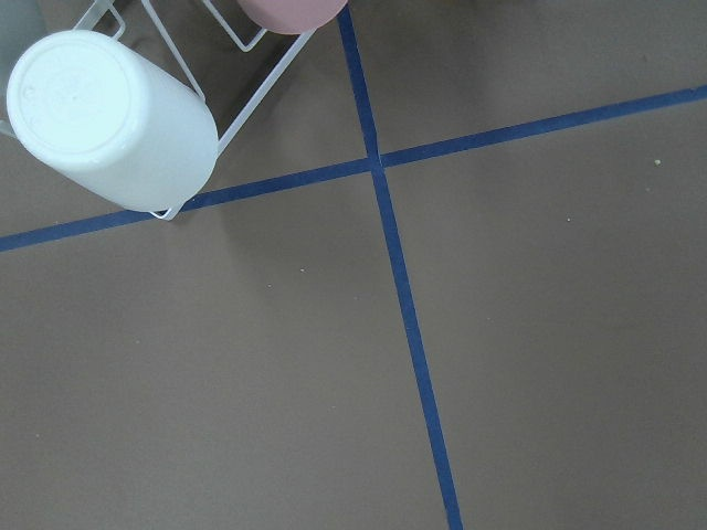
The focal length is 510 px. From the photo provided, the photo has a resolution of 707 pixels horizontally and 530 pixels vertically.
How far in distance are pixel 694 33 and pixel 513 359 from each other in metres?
0.266

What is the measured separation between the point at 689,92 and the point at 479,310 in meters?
0.216

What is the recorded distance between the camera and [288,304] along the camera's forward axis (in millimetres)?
360

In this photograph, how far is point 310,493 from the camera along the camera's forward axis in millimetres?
359

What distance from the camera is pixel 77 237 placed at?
0.359 meters

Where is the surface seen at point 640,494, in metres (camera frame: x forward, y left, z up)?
(0.362, -0.202, -0.160)

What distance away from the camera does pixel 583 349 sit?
1.188ft

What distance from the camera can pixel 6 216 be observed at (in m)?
0.358

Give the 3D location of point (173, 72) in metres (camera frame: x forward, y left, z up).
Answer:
(0.360, 0.126, 0.137)

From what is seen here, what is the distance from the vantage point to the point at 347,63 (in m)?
0.362

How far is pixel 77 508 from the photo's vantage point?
0.358m

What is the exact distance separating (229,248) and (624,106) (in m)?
0.297

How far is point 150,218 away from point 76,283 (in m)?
0.069

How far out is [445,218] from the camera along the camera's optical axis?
362 millimetres

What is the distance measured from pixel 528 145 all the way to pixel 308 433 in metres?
0.255

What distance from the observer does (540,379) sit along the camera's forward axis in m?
0.362

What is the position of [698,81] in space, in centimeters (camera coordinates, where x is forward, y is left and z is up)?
(36.4, -24.5, 13.3)

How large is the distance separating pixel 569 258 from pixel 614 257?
0.032 m
